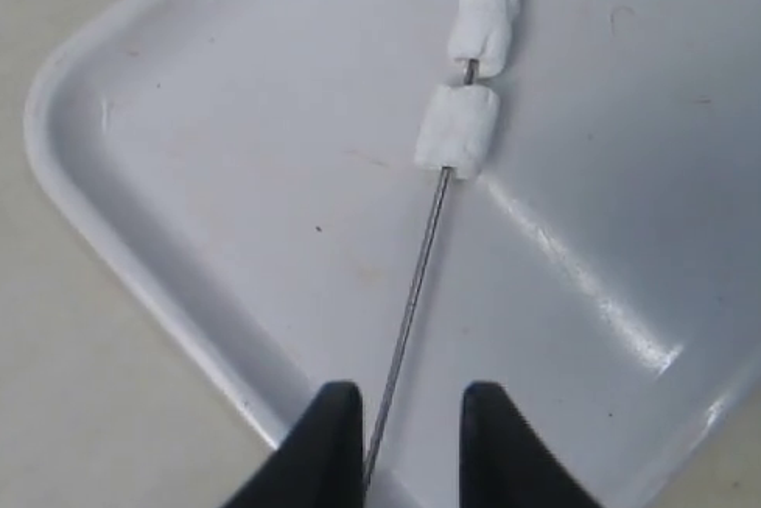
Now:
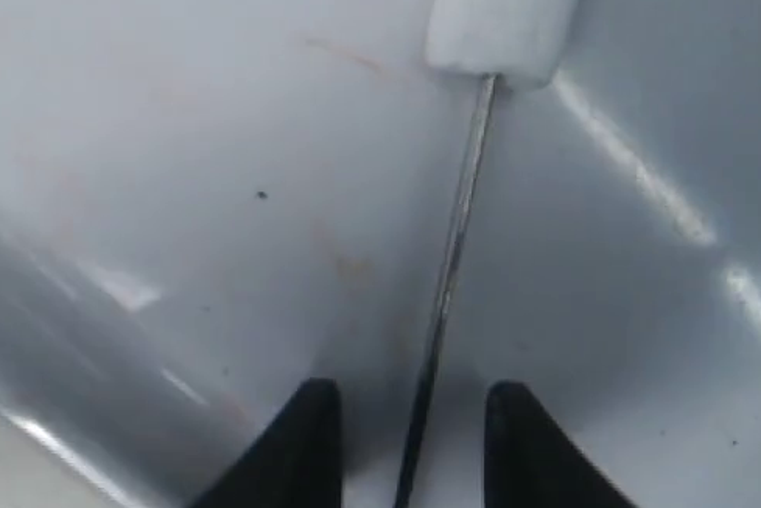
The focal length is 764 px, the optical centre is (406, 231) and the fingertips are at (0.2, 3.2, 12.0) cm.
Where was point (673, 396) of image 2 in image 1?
[559, 379]
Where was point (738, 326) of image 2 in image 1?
[606, 338]
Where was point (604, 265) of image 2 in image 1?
[512, 290]
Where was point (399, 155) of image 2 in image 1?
[390, 213]
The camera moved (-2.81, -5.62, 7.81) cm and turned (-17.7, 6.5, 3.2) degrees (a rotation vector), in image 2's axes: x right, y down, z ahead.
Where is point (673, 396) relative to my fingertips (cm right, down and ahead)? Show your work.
In image 1: (559, 379)
Lens distortion: small
Without the rotation = (559, 379) rotated by (17.7, -6.5, -3.2) degrees = (470, 134)
Shift in y = 134 − 396 = -262 px
Pixels from centre = 134 − 231 = -97 px
Depth = (focal length × move down − pixels from centre × move ahead) ÷ shift = (764 × (-5.62) − (-97) × 7.81) ÷ (-262) = (-4293.68 − (-757.57)) ÷ (-262) = -3536.11 ÷ (-262) = 13.5 cm
Right of the camera = (x − centre x) × depth ÷ focal length = (673 − 406) × 13.5 ÷ 764 = 4.7 cm
Down from the camera = (y − centre y) × depth ÷ focal length = (396 − 231) × 13.5 ÷ 764 = 2.9 cm
Offset = (right, down, depth) − fingertips = (4.7, 2.9, 13.5) − (0.2, 3.2, 12.0) = (4.5, -0.3, 1.5) cm
Would closing now pinch that exact spot? no
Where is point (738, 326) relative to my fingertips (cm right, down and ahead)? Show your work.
In image 1: (606, 338)
Lens distortion: small
Without the rotation = (606, 338) rotated by (17.7, -6.5, -3.2) degrees = (515, 91)
Shift in y = 91 − 326 = -235 px
Pixels from centre = 91 − 231 = -140 px
Depth = (focal length × move down − pixels from centre × move ahead) ÷ shift = (764 × (-5.62) − (-140) × 7.81) ÷ (-235) = (-4293.68 − (-1093.4)) ÷ (-235) = -3200.28 ÷ (-235) = 13.6 cm
Right of the camera = (x − centre x) × depth ÷ focal length = (738 − 406) × 13.6 ÷ 764 = 5.9 cm
Down from the camera = (y − centre y) × depth ÷ focal length = (326 − 231) × 13.6 ÷ 764 = 1.7 cm
Offset = (right, down, depth) − fingertips = (5.9, 1.7, 13.6) − (0.2, 3.2, 12.0) = (5.7, -1.5, 1.6) cm
Would closing now pinch that exact spot? no
